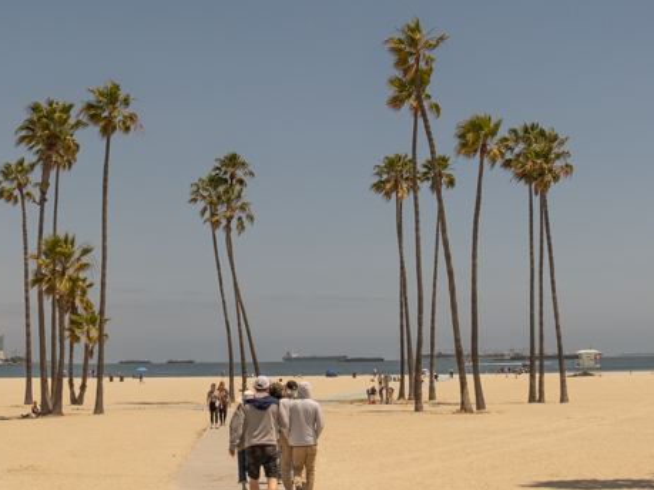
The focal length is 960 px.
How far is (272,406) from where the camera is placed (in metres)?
12.1

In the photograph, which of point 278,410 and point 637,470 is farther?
point 637,470

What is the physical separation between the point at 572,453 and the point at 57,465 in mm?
11860

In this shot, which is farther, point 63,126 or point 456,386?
point 456,386

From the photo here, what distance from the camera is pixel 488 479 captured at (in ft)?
59.6

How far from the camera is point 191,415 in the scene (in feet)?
133

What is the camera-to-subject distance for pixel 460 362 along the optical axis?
39.4m

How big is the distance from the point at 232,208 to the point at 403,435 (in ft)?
102

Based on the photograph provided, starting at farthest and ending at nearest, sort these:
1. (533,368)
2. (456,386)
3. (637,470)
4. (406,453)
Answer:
(456,386)
(533,368)
(406,453)
(637,470)

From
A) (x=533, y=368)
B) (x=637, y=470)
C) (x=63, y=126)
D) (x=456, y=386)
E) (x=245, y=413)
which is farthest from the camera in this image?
(x=456, y=386)

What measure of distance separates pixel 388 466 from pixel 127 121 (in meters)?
27.1

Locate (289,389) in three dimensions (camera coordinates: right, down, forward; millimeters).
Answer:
(-567, 2118, 14268)

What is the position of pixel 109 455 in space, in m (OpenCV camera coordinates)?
(-5.26, 5.03, 23.02)

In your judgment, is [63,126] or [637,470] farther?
[63,126]

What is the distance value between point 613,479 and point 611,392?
4529 cm

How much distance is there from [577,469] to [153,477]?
850cm

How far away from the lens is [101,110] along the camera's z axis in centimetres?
4310

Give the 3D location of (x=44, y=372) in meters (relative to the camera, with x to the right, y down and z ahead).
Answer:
(-12.24, 5.51, 41.08)

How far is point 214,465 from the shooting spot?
63.2ft

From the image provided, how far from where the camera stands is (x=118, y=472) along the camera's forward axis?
19.1 metres

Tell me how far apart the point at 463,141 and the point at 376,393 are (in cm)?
1512

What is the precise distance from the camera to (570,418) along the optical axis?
121ft

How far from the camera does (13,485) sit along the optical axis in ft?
54.4
